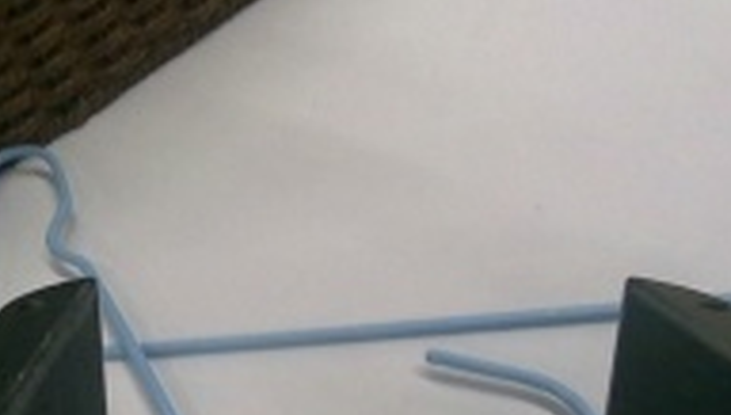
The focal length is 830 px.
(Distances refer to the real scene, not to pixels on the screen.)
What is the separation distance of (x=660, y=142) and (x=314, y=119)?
0.130m

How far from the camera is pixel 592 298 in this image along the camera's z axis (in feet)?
0.849

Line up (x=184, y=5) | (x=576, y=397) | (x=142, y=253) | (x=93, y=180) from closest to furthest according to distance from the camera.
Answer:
(x=576, y=397)
(x=142, y=253)
(x=93, y=180)
(x=184, y=5)

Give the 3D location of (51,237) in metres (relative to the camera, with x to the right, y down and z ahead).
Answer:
(-0.119, 0.011, 0.304)

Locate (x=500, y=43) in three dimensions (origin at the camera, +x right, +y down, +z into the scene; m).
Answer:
(0.055, -0.067, 0.364)

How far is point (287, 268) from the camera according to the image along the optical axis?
0.932 ft

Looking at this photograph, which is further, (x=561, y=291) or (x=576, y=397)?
(x=561, y=291)

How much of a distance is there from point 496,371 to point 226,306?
3.64 inches

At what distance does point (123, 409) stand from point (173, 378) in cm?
1.8

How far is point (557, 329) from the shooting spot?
0.252m

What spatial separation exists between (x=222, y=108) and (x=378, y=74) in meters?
0.068

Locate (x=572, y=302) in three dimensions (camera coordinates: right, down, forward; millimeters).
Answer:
(62, 30, 258)

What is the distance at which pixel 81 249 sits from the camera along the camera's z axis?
1.003 feet

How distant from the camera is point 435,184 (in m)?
0.306

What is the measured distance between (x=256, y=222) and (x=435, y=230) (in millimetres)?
65

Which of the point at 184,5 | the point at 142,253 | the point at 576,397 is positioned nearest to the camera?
the point at 576,397

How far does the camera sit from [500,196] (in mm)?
297

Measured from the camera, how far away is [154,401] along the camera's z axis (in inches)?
9.82

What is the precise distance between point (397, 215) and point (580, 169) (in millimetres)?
65

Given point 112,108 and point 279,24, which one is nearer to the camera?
point 112,108

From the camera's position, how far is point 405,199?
30.2cm

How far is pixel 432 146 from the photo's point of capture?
321 millimetres

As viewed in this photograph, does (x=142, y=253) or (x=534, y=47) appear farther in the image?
(x=534, y=47)
